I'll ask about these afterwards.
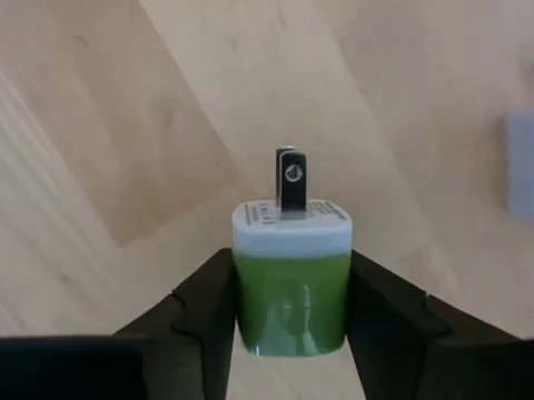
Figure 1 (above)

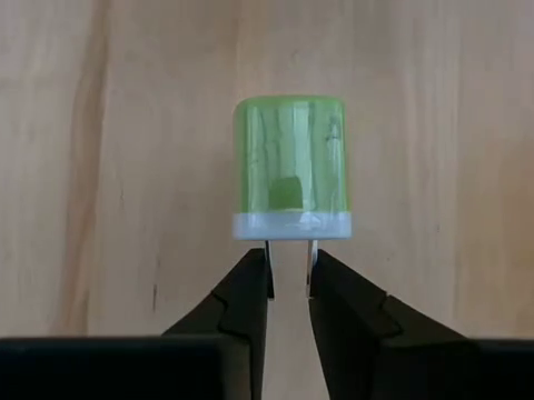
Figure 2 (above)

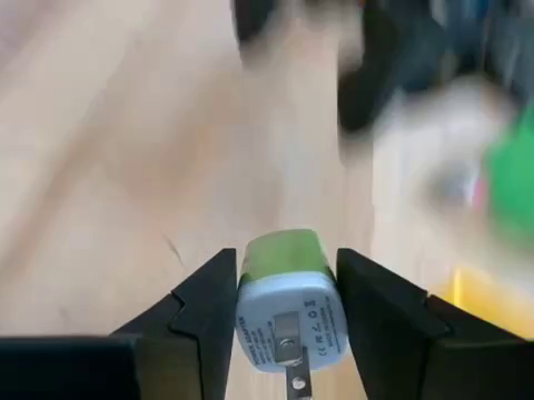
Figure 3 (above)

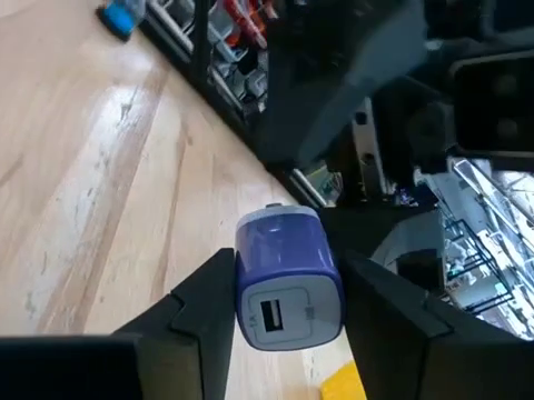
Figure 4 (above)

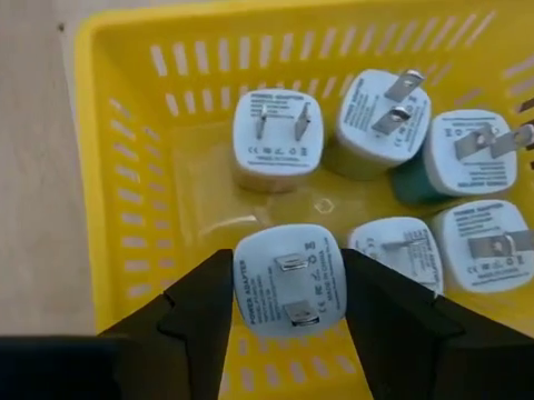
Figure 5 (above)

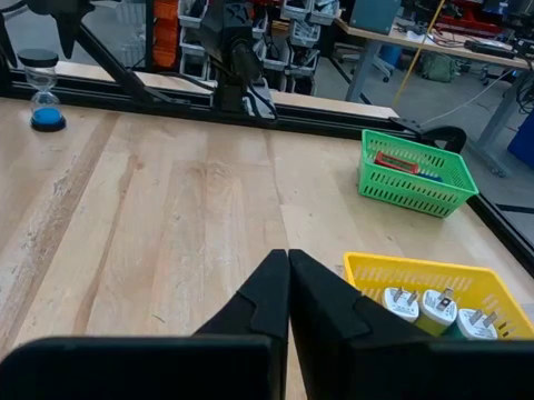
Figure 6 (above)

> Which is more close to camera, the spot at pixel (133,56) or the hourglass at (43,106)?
the hourglass at (43,106)
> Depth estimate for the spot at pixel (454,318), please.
around 31.7 centimetres
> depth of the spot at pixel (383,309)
around 6.9 centimetres
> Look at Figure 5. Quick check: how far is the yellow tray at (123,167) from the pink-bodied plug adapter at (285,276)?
around 5.8 centimetres
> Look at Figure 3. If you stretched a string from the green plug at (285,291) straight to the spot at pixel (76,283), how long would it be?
around 9.9 centimetres
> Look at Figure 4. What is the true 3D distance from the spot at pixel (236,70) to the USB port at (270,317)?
around 210.7 centimetres
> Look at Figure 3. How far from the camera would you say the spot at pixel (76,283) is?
around 14.1 centimetres
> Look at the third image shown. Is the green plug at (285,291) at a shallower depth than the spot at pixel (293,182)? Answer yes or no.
yes
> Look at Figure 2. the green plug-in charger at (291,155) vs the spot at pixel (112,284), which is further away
the spot at pixel (112,284)
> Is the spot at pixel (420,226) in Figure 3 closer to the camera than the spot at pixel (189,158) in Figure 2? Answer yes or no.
no
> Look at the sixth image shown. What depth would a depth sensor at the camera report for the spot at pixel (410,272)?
around 33.9 centimetres
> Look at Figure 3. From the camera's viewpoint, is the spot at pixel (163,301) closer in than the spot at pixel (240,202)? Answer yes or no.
yes
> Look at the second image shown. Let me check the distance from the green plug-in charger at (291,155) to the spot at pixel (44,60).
around 9.7 centimetres
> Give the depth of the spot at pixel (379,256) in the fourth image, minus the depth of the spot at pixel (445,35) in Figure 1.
2.3 centimetres
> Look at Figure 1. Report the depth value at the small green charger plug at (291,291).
around 8.5 centimetres
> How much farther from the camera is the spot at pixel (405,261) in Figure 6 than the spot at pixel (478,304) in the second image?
19.4 centimetres
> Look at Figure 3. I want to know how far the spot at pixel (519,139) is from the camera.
around 37.7 centimetres
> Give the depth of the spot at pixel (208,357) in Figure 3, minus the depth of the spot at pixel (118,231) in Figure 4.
-17.4 centimetres
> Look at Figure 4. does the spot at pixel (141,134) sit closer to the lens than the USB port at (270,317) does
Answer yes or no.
no
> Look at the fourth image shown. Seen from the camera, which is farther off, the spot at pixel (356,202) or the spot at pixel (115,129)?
the spot at pixel (115,129)
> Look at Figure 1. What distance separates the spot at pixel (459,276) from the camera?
around 12.6 centimetres
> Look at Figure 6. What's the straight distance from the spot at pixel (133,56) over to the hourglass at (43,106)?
around 226.8 centimetres
